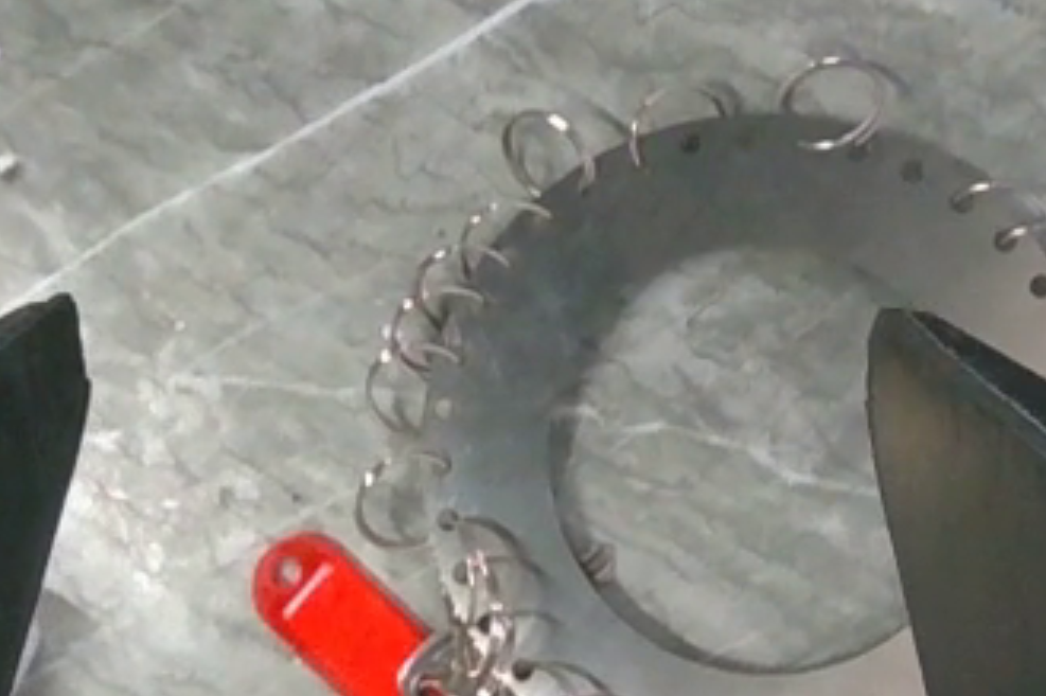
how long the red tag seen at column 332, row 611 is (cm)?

4

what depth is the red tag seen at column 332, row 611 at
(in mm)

293

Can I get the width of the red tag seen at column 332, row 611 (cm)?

2

